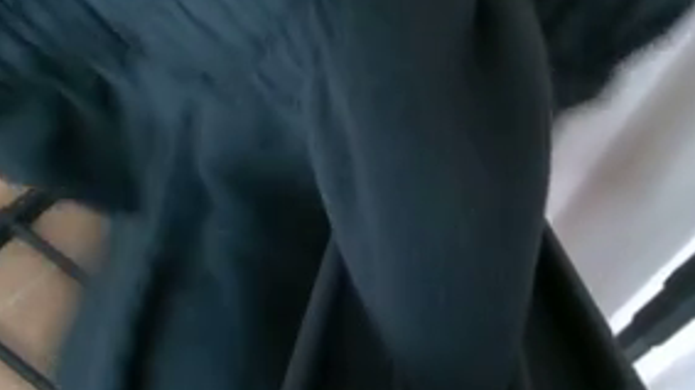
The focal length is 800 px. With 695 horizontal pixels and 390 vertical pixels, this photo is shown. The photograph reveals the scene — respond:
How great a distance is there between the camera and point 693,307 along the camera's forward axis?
1.616ft

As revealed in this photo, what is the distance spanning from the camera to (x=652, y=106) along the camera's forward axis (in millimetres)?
680

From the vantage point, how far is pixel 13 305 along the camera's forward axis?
4.125ft

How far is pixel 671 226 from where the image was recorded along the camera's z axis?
70.3 centimetres
